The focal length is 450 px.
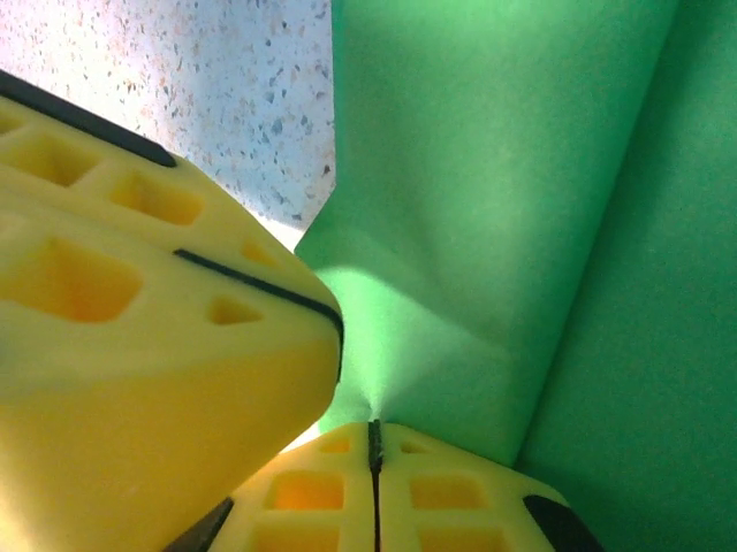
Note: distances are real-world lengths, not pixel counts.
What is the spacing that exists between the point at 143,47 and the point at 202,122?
0.133 ft

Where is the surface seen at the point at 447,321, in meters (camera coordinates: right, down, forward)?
(0.013, 0.007, 0.074)

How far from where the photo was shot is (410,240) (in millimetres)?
75

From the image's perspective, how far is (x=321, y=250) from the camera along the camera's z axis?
0.297 feet

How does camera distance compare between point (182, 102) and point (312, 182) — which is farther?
point (182, 102)

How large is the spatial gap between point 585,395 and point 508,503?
1.9cm

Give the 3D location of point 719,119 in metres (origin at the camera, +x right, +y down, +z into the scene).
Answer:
(0.039, -0.018, 0.050)

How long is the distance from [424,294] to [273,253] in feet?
0.088

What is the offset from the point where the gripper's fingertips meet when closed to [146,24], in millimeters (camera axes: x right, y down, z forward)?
(-69, -112, 41)

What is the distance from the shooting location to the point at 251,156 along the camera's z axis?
0.361ft

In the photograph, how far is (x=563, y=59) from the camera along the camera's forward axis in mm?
55

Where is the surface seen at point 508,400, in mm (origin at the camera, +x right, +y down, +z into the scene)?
(22, 19, 71)

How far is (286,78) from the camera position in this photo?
98 mm

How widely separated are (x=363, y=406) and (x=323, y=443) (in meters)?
0.013

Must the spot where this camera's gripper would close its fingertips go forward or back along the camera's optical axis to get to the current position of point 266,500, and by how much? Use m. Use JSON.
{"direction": "back", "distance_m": 0.030}

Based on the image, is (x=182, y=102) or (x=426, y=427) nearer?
(x=426, y=427)

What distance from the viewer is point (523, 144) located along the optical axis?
2.36 inches

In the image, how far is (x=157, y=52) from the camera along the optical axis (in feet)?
0.436

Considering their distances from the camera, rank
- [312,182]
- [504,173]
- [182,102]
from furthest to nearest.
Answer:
[182,102]
[312,182]
[504,173]

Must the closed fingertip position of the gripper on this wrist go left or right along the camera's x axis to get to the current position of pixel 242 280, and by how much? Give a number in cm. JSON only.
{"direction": "left", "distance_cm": 1.7}

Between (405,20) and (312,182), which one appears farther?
(312,182)

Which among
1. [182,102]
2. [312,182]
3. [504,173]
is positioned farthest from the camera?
[182,102]

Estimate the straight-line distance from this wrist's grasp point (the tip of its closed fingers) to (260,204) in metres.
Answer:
0.063

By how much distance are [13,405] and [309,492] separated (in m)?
0.050

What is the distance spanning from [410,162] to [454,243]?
0.049 feet

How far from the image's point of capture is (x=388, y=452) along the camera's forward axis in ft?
0.248

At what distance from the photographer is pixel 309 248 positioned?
0.093m
